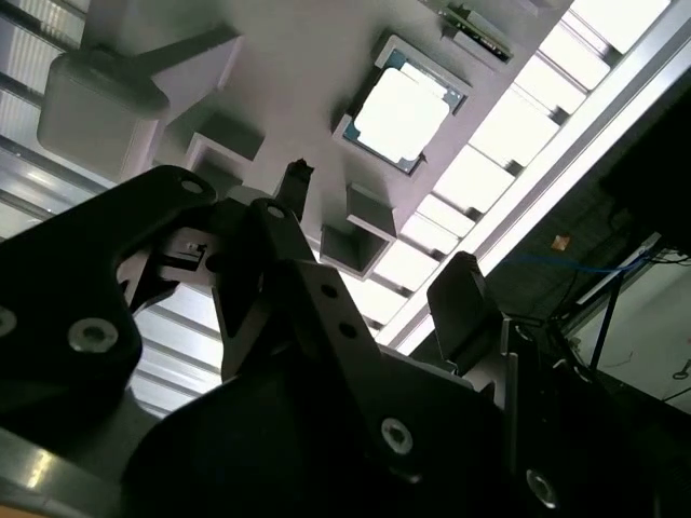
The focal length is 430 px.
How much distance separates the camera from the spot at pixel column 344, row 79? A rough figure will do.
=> Looks like 10 inches.
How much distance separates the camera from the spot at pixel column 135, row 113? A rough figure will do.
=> Looks like 5 inches.
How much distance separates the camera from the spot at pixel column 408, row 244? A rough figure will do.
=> Looks like 12 inches.
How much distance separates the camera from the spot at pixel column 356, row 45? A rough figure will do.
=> Looks like 9 inches.
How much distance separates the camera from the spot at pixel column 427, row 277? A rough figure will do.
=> Looks like 13 inches.
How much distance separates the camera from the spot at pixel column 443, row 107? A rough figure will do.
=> Looks like 9 inches.
